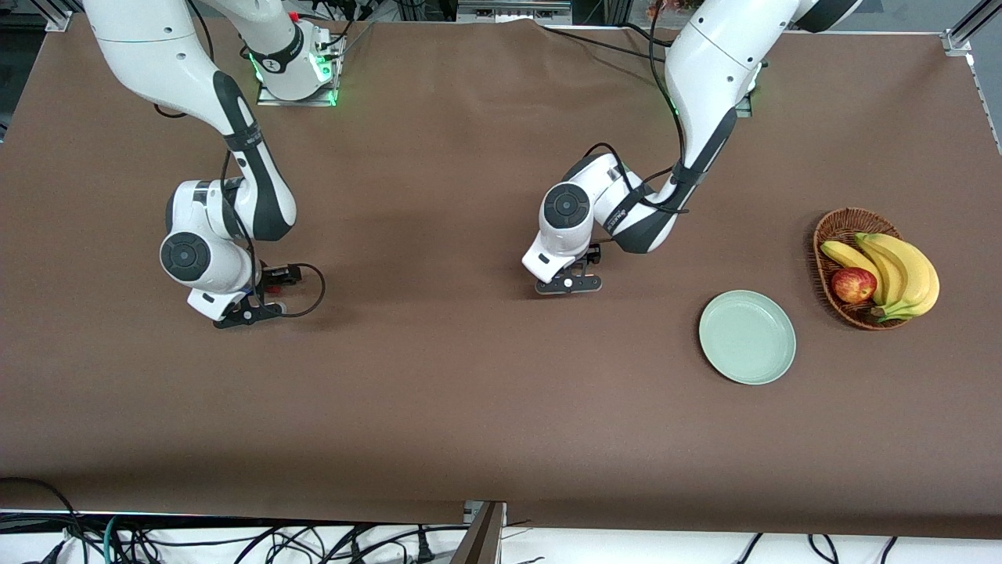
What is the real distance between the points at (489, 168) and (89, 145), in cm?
96.1
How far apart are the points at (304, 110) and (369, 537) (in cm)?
97.4
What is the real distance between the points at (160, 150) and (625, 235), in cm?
112.1
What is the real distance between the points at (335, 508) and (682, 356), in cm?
74.7
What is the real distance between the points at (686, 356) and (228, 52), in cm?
133.2
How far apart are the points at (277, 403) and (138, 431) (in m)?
0.273
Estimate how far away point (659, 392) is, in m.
1.030
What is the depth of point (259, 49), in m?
1.109
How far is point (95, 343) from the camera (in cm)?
106.7
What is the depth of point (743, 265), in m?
1.121
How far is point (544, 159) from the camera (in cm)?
120.8
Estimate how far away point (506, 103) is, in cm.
125.3
